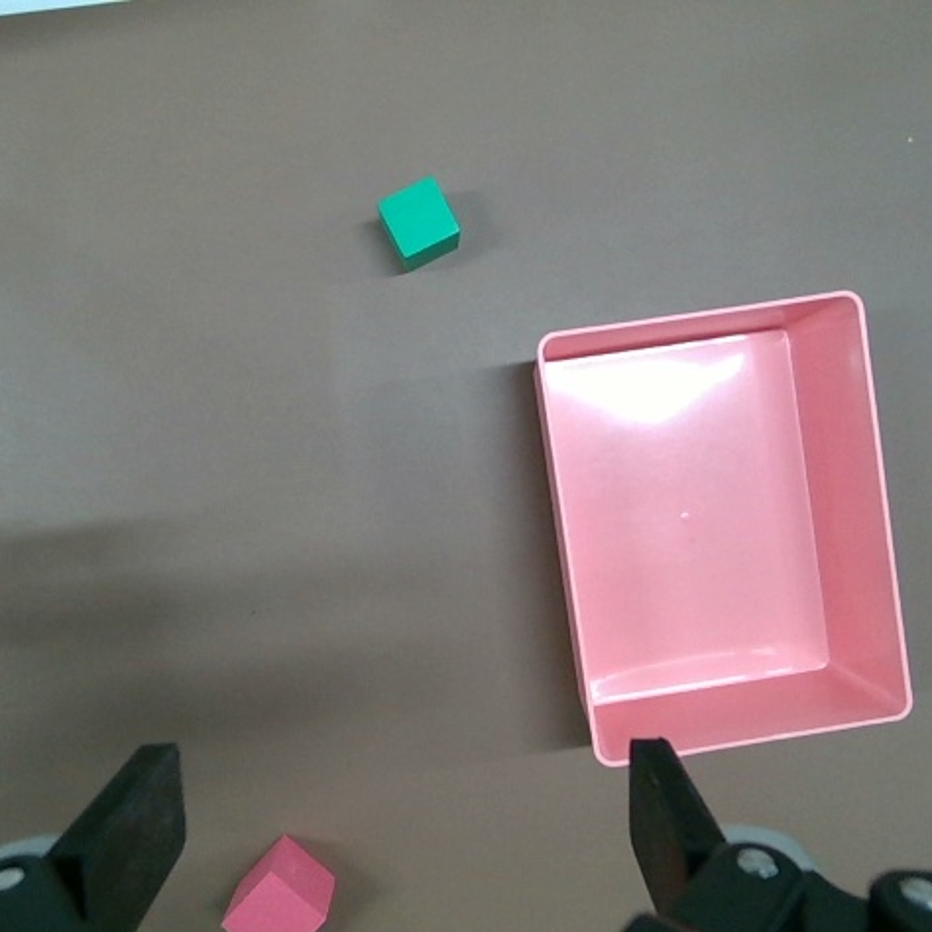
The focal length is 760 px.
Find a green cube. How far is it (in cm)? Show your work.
Pixel: (419, 221)
Edges: (402, 189), (436, 256)
Size in the image = sqrt((436 - 402)**2 + (256 - 189)**2) = 75 px
True size ~ 5.7 cm
Depth = focal length * true size / size in the image = 760 * 5.7 / 75 = 57.8 cm
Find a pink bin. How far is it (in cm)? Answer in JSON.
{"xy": [712, 437], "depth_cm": 65.0}
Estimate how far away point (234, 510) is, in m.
0.65
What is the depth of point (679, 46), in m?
0.63
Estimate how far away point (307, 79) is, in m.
0.63
